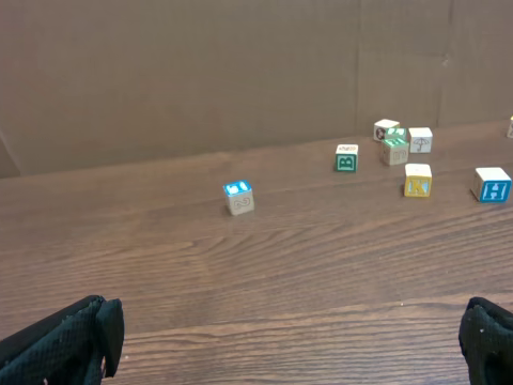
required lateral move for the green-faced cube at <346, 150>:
Right
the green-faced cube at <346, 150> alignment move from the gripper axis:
0.099 m to the right, 0.093 m down
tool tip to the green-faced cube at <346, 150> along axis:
0.410 m
